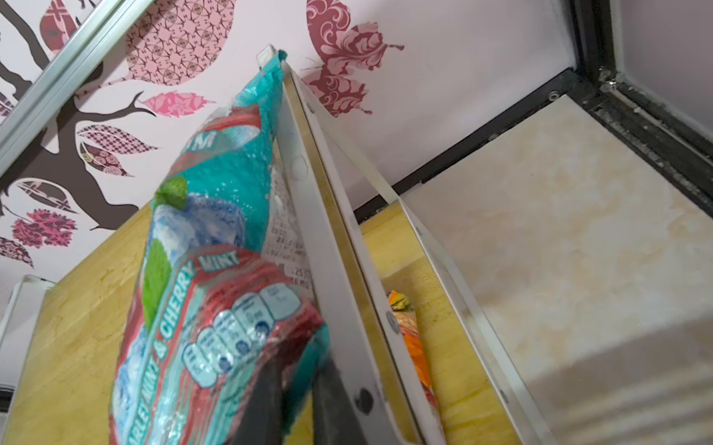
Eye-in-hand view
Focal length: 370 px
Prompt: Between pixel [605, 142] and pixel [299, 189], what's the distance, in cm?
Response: 43.9

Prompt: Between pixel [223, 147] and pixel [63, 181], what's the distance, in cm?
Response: 45.8

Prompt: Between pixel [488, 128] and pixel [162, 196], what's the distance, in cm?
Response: 51.7

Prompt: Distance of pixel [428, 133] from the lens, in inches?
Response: 22.5

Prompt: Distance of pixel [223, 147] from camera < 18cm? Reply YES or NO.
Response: YES

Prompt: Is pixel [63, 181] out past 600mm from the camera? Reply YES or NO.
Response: NO

